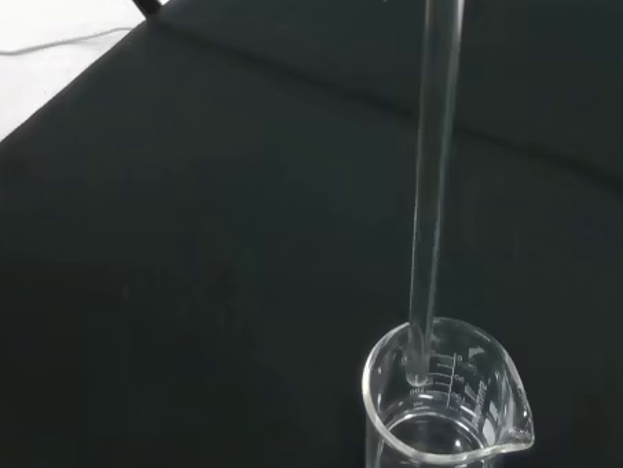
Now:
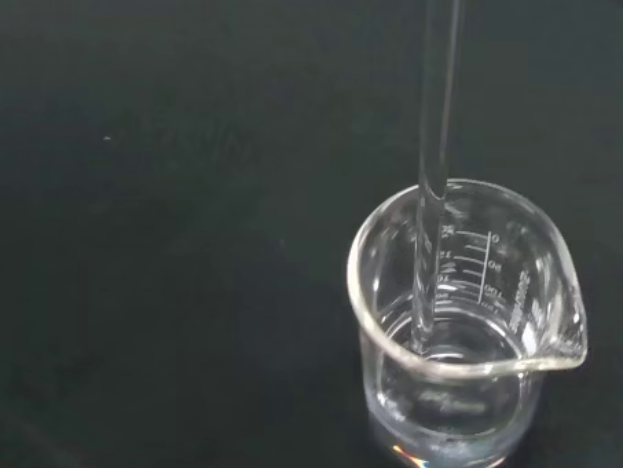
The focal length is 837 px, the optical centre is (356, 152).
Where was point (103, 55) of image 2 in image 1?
[114, 222]
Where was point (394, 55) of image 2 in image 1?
[354, 208]
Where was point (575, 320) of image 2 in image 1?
[524, 415]
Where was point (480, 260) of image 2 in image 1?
[448, 375]
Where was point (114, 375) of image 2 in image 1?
out of view
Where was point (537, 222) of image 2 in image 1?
[492, 347]
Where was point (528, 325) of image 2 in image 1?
[487, 421]
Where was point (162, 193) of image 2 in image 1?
[180, 337]
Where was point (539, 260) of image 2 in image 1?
[497, 373]
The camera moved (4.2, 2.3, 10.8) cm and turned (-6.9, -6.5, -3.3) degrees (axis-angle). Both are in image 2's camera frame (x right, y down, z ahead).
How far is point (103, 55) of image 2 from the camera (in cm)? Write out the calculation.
Same point in image 1: (114, 222)
Lens distortion: small
With the camera's turn undone = (114, 222) rotated by (6.9, 6.5, 3.3) degrees = (214, 110)
Disparity in x = 214 - 103 = 111 px
Pixels from centre = 214 - 356 = -142 px
Depth = (focal length × move right - pixels from centre × move ahead) / disparity = (837 × 4.2 - (-142) × 10.8) / 111 = (3515.4 - (-1533.6)) / 111 = 5049 / 111 = 45.5 cm
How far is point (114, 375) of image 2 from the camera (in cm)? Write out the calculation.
Same point in image 1: out of view, so can't triangulate
Estimated depth ≈ 33.8 cm
